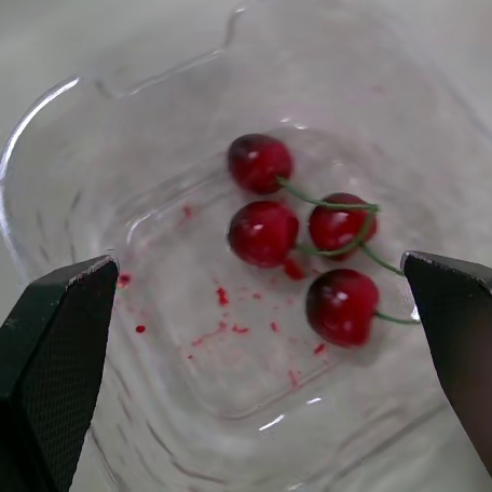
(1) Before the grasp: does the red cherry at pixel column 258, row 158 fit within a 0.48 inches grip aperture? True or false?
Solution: False
